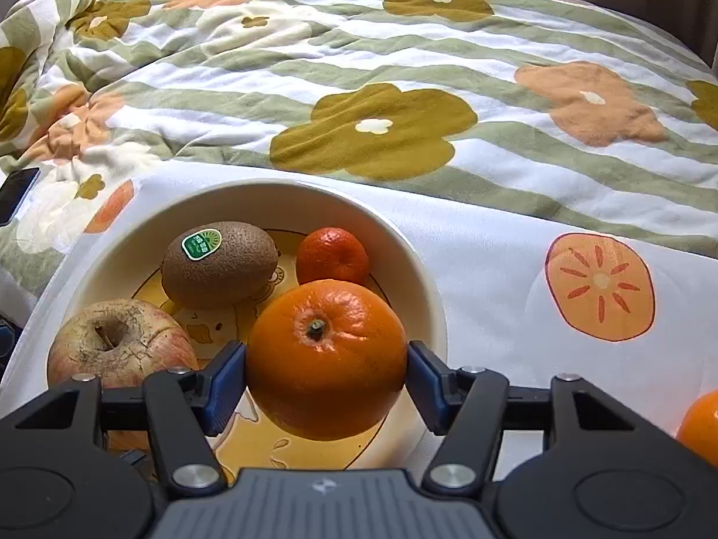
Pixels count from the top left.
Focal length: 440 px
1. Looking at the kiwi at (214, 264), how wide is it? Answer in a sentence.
I'd estimate 44mm.
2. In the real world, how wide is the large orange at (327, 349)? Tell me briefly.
roughly 47mm
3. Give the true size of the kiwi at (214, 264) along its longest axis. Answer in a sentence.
It comes to about 62mm.
